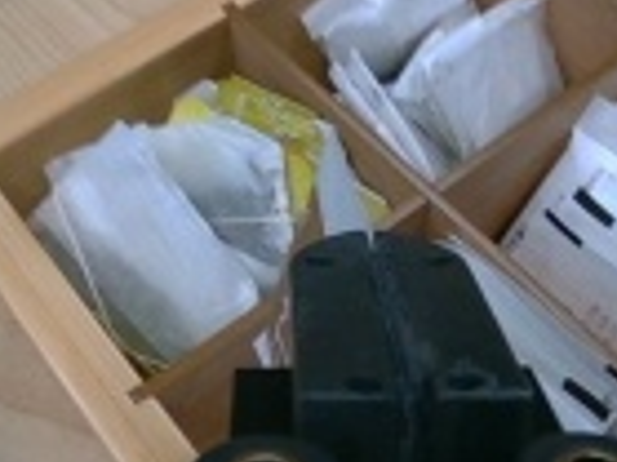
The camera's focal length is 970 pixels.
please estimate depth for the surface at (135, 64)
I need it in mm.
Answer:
The depth is 218 millimeters.
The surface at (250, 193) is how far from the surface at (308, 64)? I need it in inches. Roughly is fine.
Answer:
Somewhere around 2 inches.
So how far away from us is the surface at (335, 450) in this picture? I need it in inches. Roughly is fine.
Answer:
It's roughly 3 inches from the lens.
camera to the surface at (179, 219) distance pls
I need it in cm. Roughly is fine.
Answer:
Depth: 20 centimeters.
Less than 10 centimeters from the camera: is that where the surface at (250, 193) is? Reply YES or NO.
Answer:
NO
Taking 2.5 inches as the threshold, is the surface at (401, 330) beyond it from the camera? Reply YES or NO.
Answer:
YES
